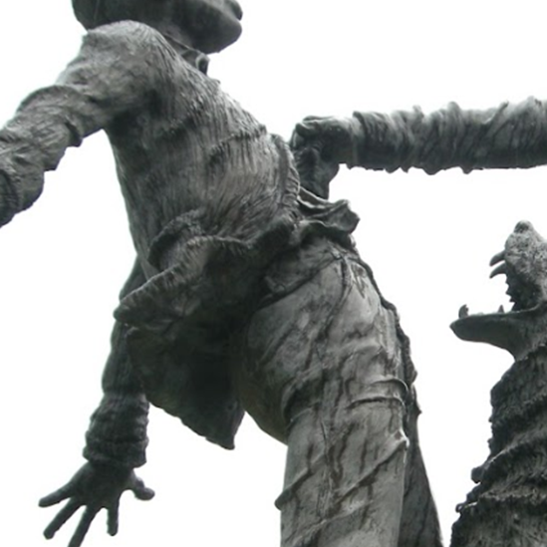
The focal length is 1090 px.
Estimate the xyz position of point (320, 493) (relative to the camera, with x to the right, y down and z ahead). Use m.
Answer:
(0.11, 0.52, 2.57)

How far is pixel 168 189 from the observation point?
3.00 metres

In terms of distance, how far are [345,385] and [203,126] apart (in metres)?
0.85

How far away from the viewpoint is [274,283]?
115 inches

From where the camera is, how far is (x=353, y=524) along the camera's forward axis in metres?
2.50

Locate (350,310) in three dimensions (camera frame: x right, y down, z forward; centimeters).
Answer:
(20, 10, 286)

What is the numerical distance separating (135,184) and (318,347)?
2.44ft

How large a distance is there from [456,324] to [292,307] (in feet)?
1.65

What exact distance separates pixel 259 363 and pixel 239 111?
2.48 feet

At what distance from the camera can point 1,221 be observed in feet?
8.44

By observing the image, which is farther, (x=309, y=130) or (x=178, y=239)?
(x=309, y=130)

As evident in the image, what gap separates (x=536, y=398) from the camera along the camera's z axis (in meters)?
2.82

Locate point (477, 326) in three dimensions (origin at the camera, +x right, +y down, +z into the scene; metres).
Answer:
(0.56, 0.15, 3.03)

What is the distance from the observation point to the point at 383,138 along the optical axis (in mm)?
3721

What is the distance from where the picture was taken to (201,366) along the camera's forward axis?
313 centimetres

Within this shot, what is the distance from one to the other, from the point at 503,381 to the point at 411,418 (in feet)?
0.92

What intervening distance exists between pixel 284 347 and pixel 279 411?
0.60 ft

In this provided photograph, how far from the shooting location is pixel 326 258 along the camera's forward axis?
117 inches

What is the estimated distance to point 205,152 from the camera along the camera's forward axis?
3010mm

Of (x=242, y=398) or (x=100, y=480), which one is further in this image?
(x=100, y=480)

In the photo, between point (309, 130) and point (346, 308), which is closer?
point (346, 308)
